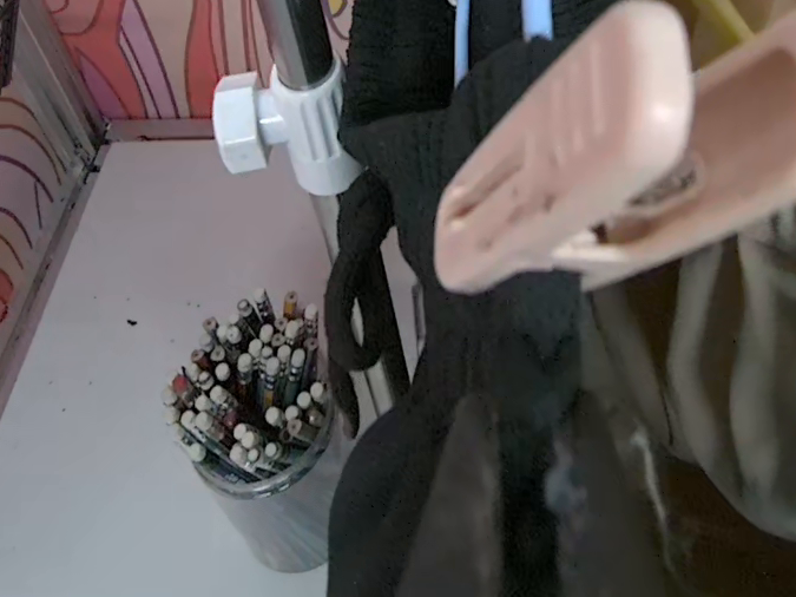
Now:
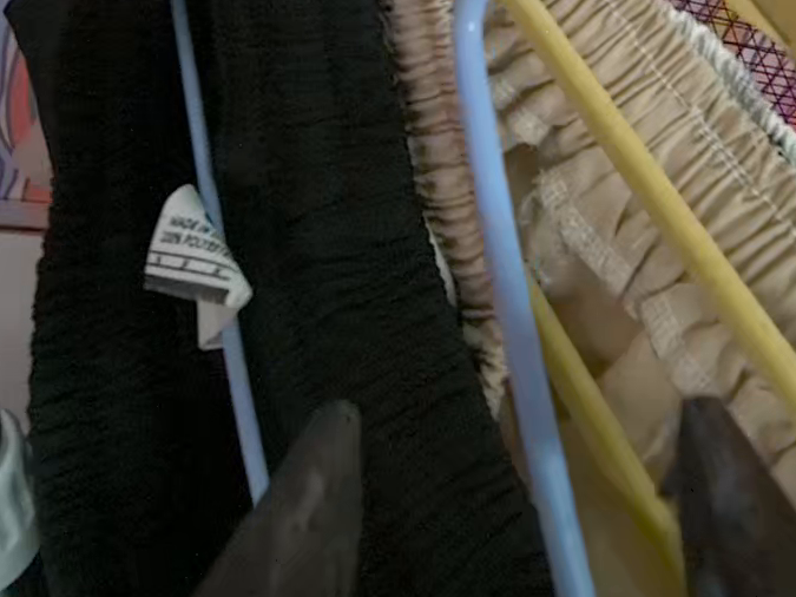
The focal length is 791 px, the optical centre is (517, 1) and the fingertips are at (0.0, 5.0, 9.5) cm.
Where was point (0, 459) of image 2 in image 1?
[333, 69]
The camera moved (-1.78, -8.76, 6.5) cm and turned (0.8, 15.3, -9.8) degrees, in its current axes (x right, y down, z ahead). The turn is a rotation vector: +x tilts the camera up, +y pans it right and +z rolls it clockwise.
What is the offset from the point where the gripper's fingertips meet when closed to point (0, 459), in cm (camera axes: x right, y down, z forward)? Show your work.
Same point in image 1: (333, 69)
Lens distortion: small
Corrected for the turn = (333, 69) rotated by (-0.8, -15.3, 9.8) degrees = (79, 33)
Parallax in y = 33 - 459 = -426 px
Pixels from centre = 33 - 1 = 32 px
Depth = (focal length * move down - pixels from centre * move ahead) / parallax = (791 * (-8.76) - 32 * 6.5) / (-426) = (-6929.16 - 208) / (-426) = -7137.16 / (-426) = 16.8 cm
Right of the camera: about -11.0 cm
Down from the camera: about 9.1 cm
From the fingertips = (right, down, depth) - fingertips = (-11.0, 9.1, 16.8) - (0.0, 5.0, 9.5) = (-11.0, 4.1, 7.3) cm
Would the fingertips close on that exact spot? no
